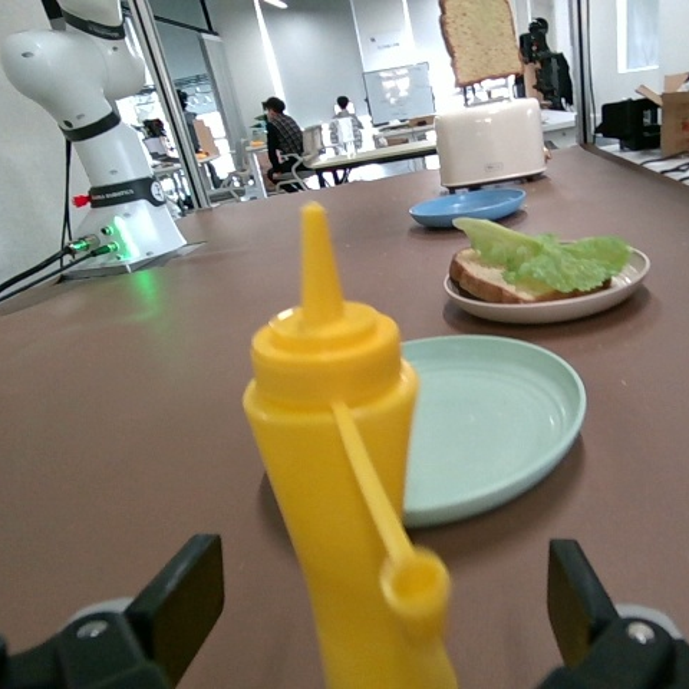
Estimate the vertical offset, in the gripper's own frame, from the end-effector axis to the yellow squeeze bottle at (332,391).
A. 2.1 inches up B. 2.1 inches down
A.
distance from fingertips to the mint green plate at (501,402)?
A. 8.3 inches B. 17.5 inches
A.
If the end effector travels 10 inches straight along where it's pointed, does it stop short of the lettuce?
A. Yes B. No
A.
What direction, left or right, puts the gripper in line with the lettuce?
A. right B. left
A.
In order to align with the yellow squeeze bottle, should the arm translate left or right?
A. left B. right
A.
